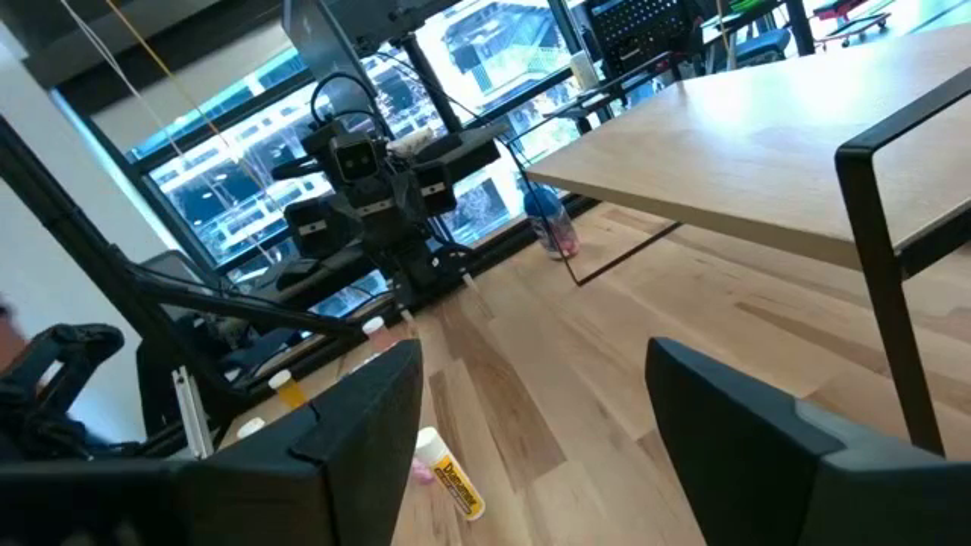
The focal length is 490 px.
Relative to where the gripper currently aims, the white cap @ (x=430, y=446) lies 5.2 centimetres left and 15.6 centimetres down.
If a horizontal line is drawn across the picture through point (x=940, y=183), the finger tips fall below it.
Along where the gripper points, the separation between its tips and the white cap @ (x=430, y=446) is 15.5 centimetres.
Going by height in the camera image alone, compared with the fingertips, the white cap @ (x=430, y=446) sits lower.
